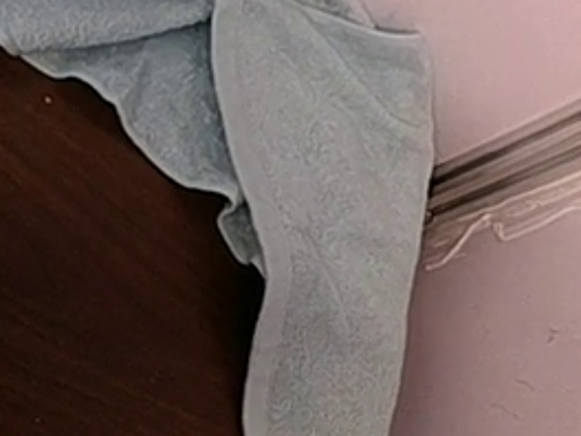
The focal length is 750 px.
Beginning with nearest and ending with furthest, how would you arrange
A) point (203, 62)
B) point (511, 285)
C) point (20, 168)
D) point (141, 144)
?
point (20, 168) → point (141, 144) → point (203, 62) → point (511, 285)

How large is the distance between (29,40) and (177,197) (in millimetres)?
109

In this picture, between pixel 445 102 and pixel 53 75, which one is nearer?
pixel 53 75

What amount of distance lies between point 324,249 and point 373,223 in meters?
0.047

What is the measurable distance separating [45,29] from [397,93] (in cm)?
22.9

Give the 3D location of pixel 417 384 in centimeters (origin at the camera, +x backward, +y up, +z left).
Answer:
(-46.8, -10.6, -8.2)

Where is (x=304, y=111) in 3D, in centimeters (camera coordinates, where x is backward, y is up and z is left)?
(-41.4, 5.9, -0.8)

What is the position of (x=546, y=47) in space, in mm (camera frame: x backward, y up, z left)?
(-435, 101, -160)

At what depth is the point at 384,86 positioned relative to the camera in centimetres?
45.3

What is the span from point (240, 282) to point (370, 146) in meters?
0.120

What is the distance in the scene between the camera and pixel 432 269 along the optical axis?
20.69 inches

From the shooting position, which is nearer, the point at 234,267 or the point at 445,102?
the point at 234,267

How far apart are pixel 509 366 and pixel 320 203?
5.90 inches

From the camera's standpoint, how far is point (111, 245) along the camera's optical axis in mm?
338

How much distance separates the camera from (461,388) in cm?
43.9

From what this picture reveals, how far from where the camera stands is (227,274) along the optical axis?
0.378 meters

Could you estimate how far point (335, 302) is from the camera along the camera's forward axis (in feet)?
1.297

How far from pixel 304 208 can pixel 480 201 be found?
0.587ft

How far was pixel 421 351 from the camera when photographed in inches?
19.04

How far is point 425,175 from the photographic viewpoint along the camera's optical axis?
0.474 meters

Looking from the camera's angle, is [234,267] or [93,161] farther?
[234,267]

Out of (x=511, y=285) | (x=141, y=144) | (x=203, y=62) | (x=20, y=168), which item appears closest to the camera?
(x=20, y=168)

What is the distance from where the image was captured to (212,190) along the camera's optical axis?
1.205ft
